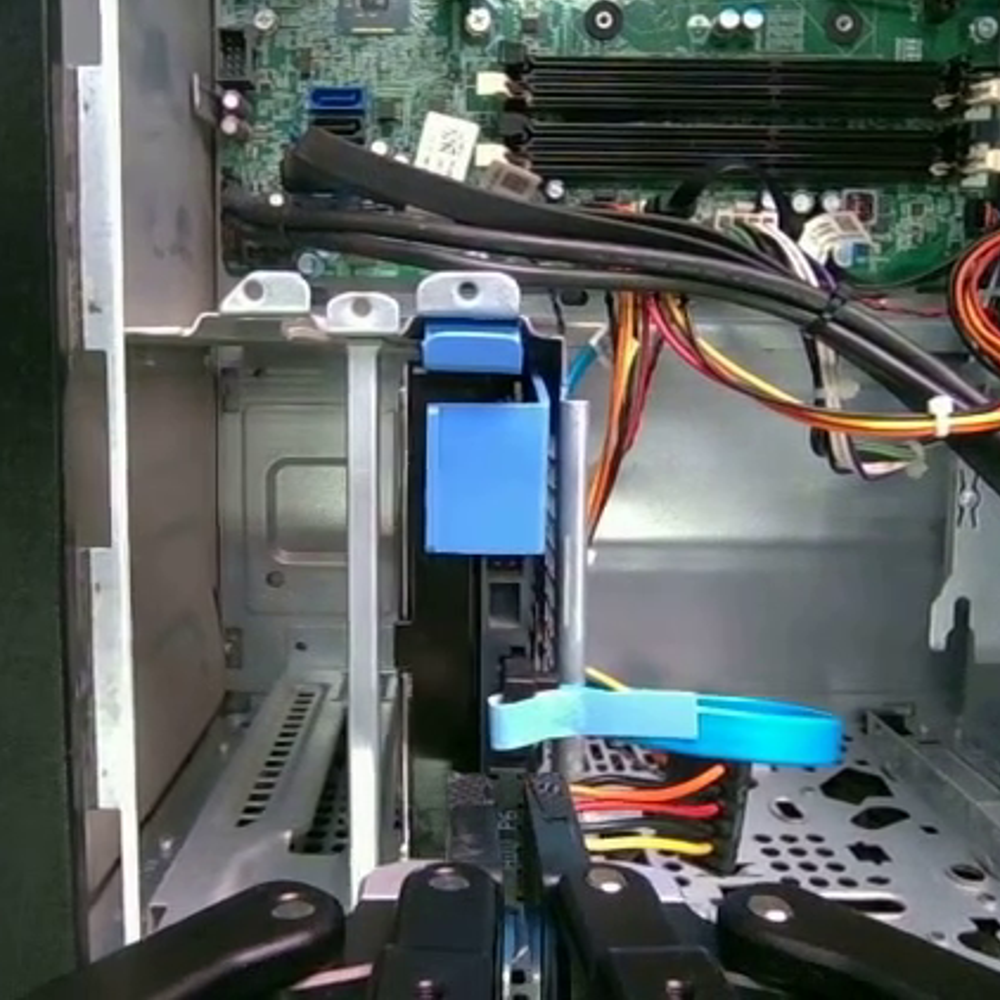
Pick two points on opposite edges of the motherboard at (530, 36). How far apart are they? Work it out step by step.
True span ≈ 23.1 cm
Edges: (222, 6), (972, 81)
Apparent span = √((972 − 222)² + (81 − 6)²) = 754 px
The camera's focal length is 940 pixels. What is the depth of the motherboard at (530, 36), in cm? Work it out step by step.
Distance = focal length × true span / apparent span = 940 × 23.1 / 754 = 28.8 cm
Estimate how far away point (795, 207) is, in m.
0.285
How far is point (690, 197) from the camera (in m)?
0.285
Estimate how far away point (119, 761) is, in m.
0.156
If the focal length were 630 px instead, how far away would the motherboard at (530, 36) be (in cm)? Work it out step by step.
Distance = focal length × true span / apparent span = 630 × 23.1 / 754 = 19.3 cm
